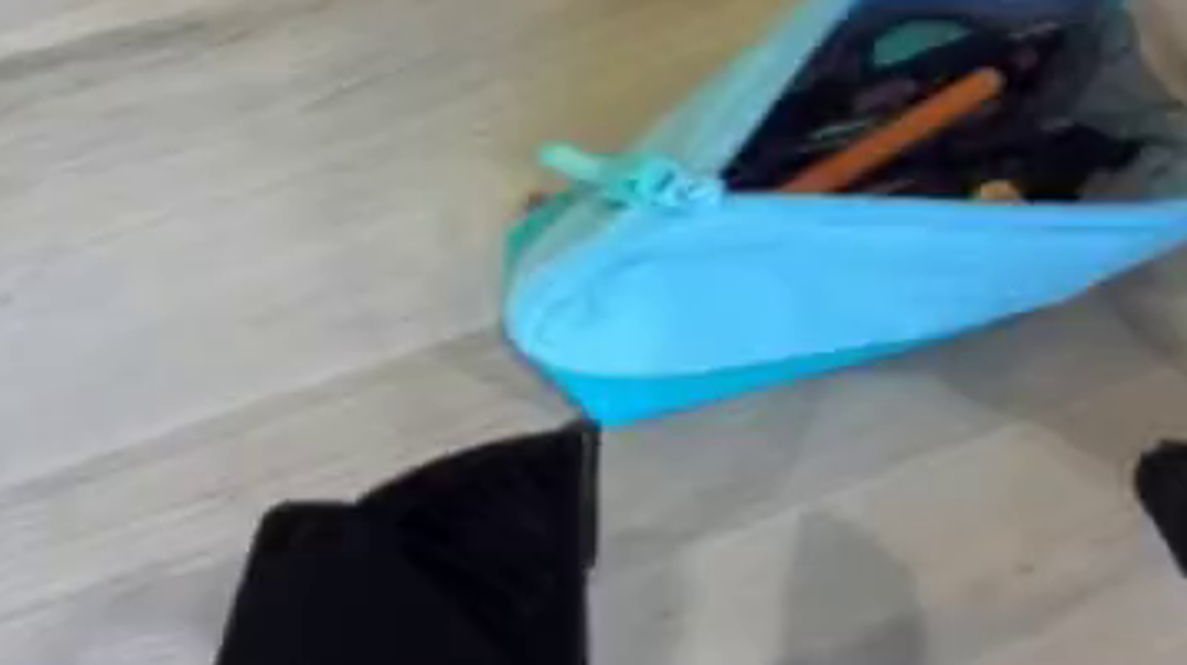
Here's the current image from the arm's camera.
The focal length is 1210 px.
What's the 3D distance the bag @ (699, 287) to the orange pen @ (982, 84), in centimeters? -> 12.4 centimeters
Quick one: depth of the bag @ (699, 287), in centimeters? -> 34.8 centimeters
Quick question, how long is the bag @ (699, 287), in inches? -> 9.0 inches
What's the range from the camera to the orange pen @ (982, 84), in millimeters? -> 390 millimeters
